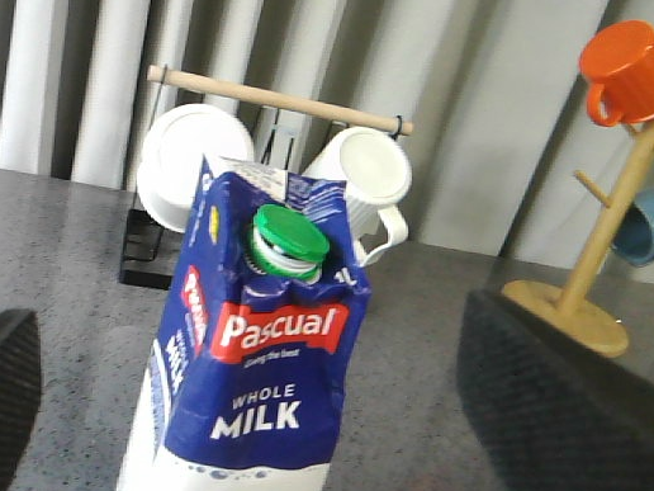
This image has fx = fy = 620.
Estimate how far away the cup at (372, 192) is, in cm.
49.7
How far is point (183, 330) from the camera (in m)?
0.25
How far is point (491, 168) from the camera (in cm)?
76.1
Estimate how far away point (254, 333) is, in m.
0.21
